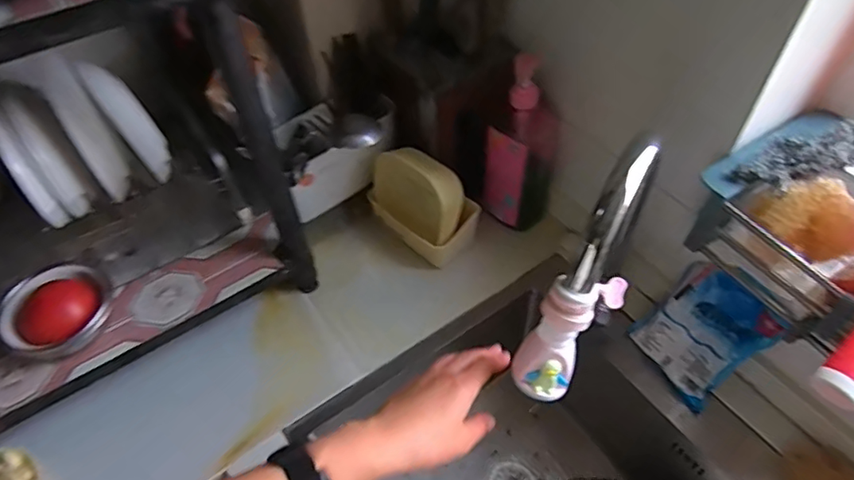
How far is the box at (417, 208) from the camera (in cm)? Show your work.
Edges: (376, 158), (468, 244)
True size: about 17.7 cm
Size in pixels = sqrt((468 - 376)^2 + (244 - 158)^2) = 126 px
Focal length: about 550 px
Distance = focal length * true size / size in pixels = 550 * 17.7 / 126 = 77.3 cm
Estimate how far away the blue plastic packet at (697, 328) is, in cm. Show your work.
Edges: (662, 373), (750, 292)
True size: about 14.2 cm
Size in pixels = sqrt((750 - 662)^2 + (373 - 292)^2) = 120 px
Distance = focal length * true size / size in pixels = 550 * 14.2 / 120 = 65.1 cm
